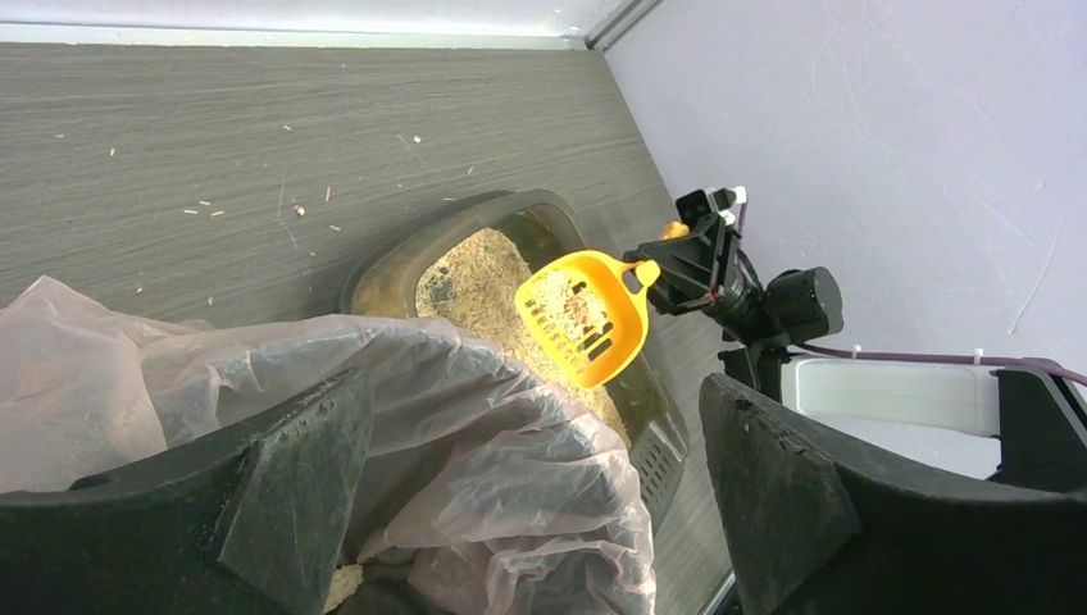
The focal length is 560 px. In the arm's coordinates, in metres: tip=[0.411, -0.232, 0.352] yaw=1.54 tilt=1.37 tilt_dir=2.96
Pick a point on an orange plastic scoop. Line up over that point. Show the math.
Orange plastic scoop: pixel (578, 300)
Going straight down, the gripper lands at: (259, 496)
Error right in the image ≈ 0.188 m
Error up in the image ≈ 0.159 m
Image right, in the arm's axes = (cos(yaw), sin(yaw)) = (cos(1.54), sin(1.54)) = (0.031, 1.000)
Image up, in the arm's axes = (-sin(yaw), cos(yaw)) = (-1.000, 0.031)
Move = error right × image right + error up × image up = 0.188 × (0.031, 1.000) + 0.159 × (-1.000, 0.031) = (-0.153, 0.193) m
Target = tip + move = (0.411, -0.232) + (-0.153, 0.193) = (0.258, -0.039) m
Distance to move = √((-0.153)² + 0.193²) = 0.246 m
Lined up to begin with (within 0.02 m)? 0.246 ≥ 0.02, so no
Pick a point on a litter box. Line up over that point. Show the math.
Litter box: pixel (530, 217)
Going straight down, the gripper lands at: (259, 496)
Error right in the image ≈ 0.166 m
Error up in the image ≈ 0.256 m
Image right, in the arm's axes = (cos(yaw), sin(yaw)) = (cos(1.54), sin(1.54)) = (0.031, 1.000)
Image up, in the arm's axes = (-sin(yaw), cos(yaw)) = (-1.000, 0.031)
Move = error right × image right + error up × image up = 0.166 × (0.031, 1.000) + 0.256 × (-1.000, 0.031) = (-0.251, 0.174) m
Target = tip + move = (0.411, -0.232) + (-0.251, 0.174) = (0.160, -0.058) m
Distance to move = √((-0.251)² + 0.174²) = 0.305 m
Lined up to begin with (within 0.02 m)? 0.305 ≥ 0.02, so no
